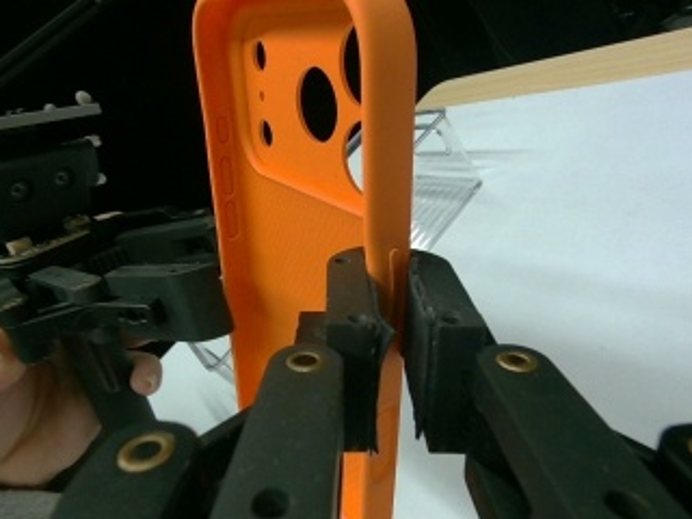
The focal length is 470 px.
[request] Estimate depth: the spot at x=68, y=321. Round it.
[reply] It's roughly 0.15 m from the lens.
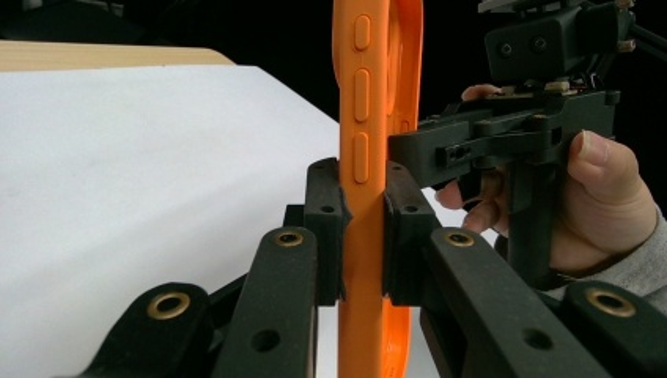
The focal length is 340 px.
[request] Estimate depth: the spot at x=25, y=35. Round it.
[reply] It's roughly 0.73 m from the lens.
